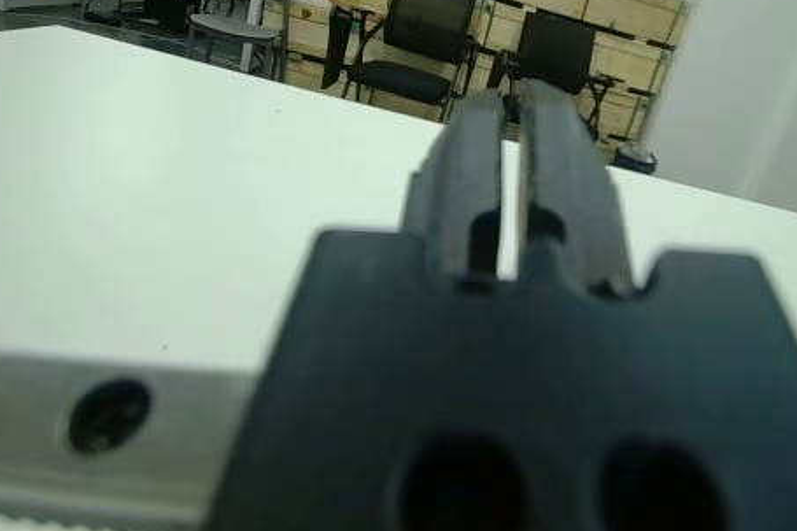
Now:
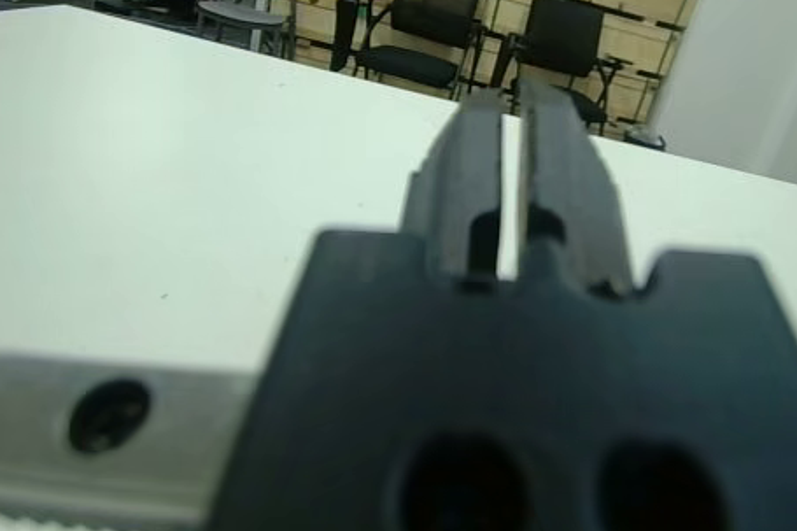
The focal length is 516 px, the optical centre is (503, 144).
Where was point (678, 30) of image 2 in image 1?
[669, 49]
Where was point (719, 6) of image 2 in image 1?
[709, 26]
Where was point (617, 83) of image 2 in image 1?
[608, 100]
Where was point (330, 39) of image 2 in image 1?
[322, 53]
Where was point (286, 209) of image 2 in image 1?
[282, 248]
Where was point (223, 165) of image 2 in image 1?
[218, 200]
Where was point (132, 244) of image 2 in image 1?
[125, 290]
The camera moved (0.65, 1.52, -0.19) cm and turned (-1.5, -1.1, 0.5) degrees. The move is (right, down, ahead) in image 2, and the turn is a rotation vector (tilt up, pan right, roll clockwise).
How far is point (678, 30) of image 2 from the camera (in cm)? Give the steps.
In image 1: (669, 49)
Lens distortion: small
Corrected for the turn = (669, 49) rotated by (1.5, 1.1, -0.5) degrees = (680, 33)
Parallax in y = 33 − 30 = 3 px, too small to triangulate
Depth ≈ 265.6 cm
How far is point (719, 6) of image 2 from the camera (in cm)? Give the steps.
In image 1: (709, 26)
Lens distortion: small
Corrected for the turn = (709, 26) rotated by (1.5, 1.1, -0.5) degrees = (721, 9)
Parallax in y = 9 − 6 = 3 px, too small to triangulate
Depth ≈ 238.4 cm
